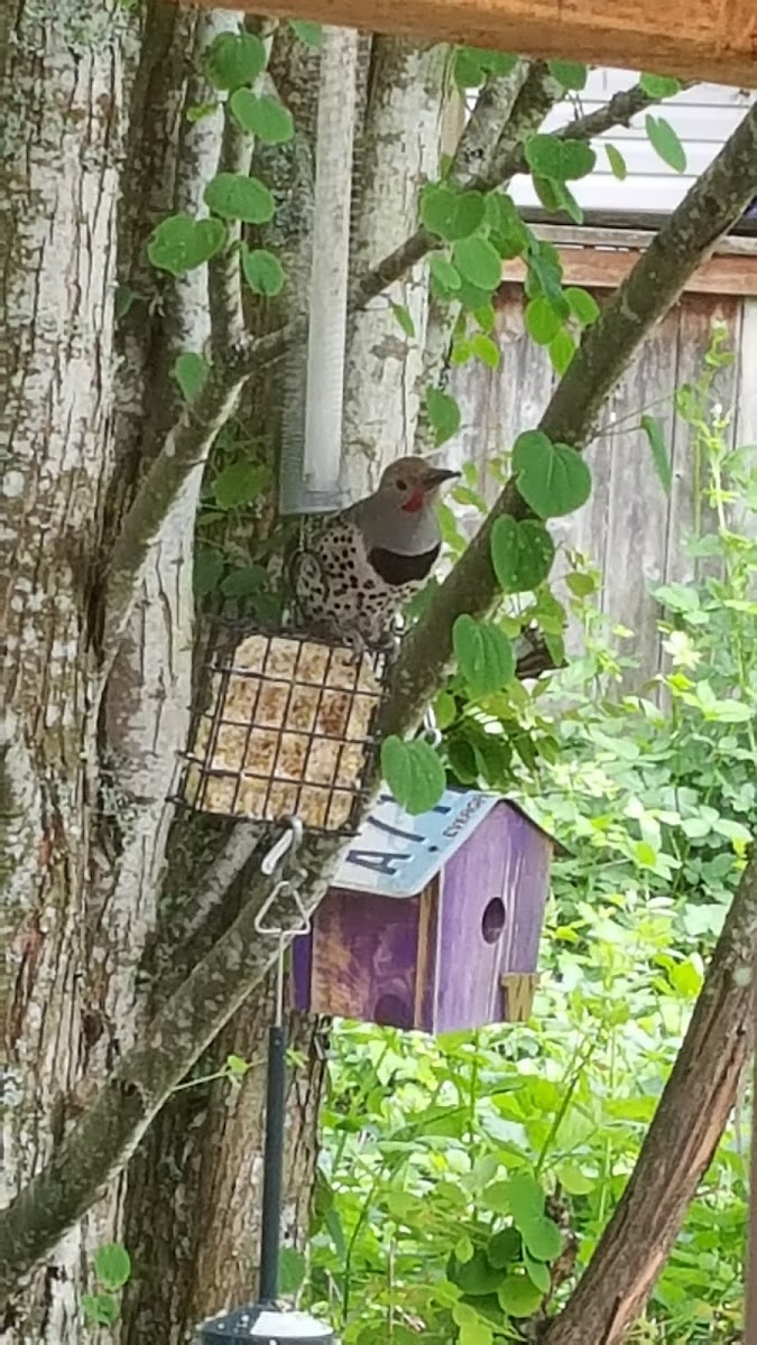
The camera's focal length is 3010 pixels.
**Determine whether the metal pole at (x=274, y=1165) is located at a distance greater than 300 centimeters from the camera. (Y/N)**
N.

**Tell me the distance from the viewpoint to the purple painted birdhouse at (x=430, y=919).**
About 230.8 centimeters.

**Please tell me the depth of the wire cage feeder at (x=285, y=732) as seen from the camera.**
About 215.9 centimeters.

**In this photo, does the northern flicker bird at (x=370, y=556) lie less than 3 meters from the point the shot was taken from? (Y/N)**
Y.

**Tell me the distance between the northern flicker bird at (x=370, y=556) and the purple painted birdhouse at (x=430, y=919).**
About 30.6 centimeters.

